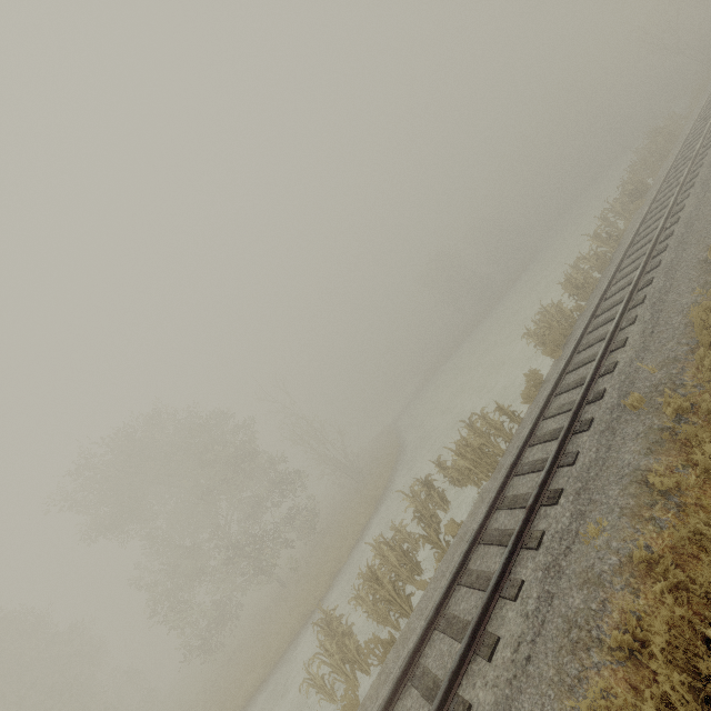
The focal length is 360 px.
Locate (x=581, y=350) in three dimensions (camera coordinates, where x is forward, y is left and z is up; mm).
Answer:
(11281, -7174, 159)

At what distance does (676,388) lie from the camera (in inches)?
273

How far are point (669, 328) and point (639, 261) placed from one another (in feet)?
19.3

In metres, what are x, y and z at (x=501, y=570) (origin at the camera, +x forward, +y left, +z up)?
(6.62, -2.72, -4.00)

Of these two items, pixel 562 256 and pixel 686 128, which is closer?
pixel 686 128

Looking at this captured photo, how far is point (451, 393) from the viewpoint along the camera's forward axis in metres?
30.6

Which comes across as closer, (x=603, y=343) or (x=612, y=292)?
(x=603, y=343)

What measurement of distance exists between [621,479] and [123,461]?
91.9 feet

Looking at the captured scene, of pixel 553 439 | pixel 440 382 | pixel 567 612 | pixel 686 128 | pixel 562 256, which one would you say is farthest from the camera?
pixel 440 382

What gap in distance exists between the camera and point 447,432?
2206cm

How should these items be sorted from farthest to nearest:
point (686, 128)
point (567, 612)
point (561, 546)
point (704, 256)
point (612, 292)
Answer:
point (686, 128)
point (612, 292)
point (704, 256)
point (561, 546)
point (567, 612)

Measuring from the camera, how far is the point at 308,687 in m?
9.95

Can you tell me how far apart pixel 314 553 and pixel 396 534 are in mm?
16465

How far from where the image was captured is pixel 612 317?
1110 cm

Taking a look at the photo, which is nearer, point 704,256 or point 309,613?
point 704,256

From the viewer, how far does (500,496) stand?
8.88 metres

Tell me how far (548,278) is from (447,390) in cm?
1360
